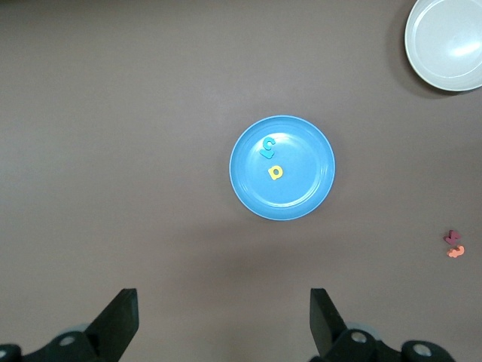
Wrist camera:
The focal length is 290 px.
The blue plate: how wide in cm?
Answer:
19.7 centimetres.
